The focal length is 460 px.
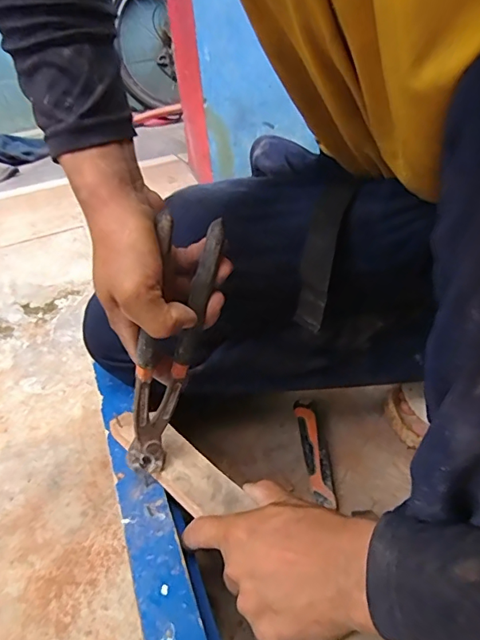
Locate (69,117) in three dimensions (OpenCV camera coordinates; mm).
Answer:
(-111, -132, 299)

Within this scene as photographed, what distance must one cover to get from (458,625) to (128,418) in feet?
1.06

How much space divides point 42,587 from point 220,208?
44.6 centimetres

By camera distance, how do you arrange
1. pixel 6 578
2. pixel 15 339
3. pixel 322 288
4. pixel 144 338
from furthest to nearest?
pixel 15 339
pixel 6 578
pixel 322 288
pixel 144 338

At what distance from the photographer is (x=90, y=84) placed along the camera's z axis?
0.31 metres

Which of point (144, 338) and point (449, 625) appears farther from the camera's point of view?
point (144, 338)

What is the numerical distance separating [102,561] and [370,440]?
360mm

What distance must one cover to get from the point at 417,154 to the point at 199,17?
2.576 ft

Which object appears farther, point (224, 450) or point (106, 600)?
point (224, 450)

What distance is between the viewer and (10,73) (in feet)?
5.24

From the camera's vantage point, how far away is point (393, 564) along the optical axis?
253 millimetres

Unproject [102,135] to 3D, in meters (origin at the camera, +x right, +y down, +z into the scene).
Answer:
(-0.094, -0.127, 0.314)

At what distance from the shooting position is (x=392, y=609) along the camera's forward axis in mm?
248

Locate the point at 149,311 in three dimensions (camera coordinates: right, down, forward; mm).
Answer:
(-61, -6, 311)

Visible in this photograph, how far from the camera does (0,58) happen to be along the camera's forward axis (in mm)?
1572

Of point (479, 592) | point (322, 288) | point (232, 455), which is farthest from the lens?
point (232, 455)

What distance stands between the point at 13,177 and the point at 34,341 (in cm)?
52.0

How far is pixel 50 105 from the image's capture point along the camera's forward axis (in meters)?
0.30

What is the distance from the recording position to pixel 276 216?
0.43m

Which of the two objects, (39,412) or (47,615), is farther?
(39,412)

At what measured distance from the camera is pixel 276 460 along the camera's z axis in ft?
2.00

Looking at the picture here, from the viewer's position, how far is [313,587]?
0.28 metres

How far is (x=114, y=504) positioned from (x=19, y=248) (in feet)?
1.88
